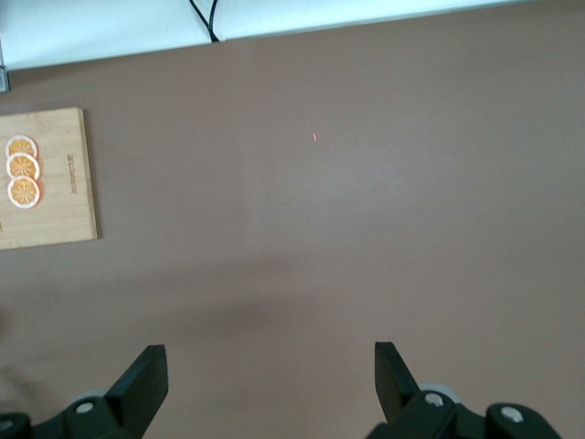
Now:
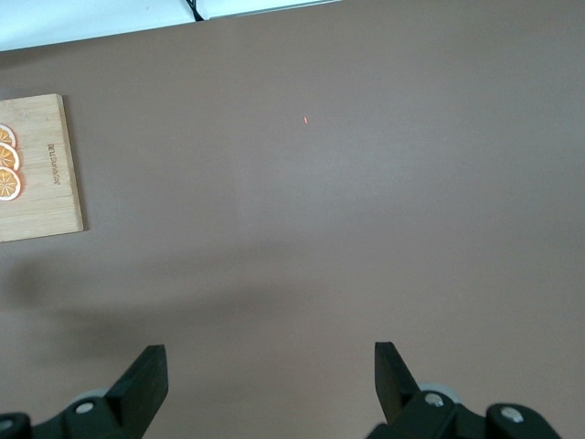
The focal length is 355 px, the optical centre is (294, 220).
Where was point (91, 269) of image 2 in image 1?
[103, 276]
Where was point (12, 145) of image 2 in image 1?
[33, 156]
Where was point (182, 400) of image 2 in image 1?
[187, 408]
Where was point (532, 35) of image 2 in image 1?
[532, 60]
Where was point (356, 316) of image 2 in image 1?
[360, 329]
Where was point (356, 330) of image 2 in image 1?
[359, 342]
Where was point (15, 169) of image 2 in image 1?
[35, 178]
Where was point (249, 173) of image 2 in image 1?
[259, 187]
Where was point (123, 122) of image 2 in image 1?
[140, 135]
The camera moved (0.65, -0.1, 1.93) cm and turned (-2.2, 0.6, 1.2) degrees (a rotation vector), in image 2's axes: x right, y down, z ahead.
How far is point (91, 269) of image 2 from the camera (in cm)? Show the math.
Match in image 1: (103, 276)
Lens distortion: small
With the camera's turn undone = (103, 276) rotated by (2.2, -0.6, -1.2) degrees = (100, 266)
Disparity in x = 100 − 91 = 9 px, too small to triangulate
Depth ≈ 62.4 cm
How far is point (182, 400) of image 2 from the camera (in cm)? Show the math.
Match in image 1: (187, 408)
Lens distortion: small
With the camera's turn undone = (187, 408) rotated by (2.2, -0.6, -1.2) degrees = (189, 394)
Disparity in x = 189 − 182 = 7 px, too small to triangulate
Depth ≈ 63.6 cm
